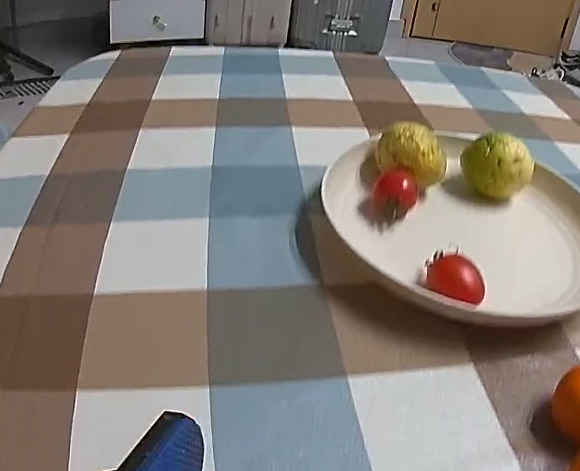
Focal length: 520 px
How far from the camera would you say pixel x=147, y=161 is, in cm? 38.9 cm
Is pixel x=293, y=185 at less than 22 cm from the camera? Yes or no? no
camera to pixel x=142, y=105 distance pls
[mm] 470 mm
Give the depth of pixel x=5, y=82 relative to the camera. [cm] 169.7 cm
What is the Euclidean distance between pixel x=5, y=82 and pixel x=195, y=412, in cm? 193.2 cm
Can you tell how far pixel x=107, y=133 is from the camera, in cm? 42.5 cm
